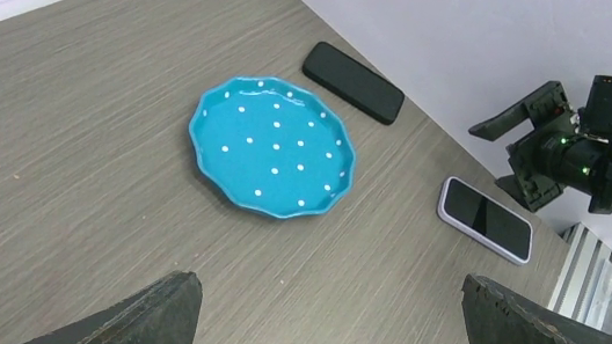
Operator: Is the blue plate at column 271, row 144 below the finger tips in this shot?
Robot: No.
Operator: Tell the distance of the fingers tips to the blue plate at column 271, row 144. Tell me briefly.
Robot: Approximately 416 millimetres.
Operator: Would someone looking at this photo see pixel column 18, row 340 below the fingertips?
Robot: Yes.
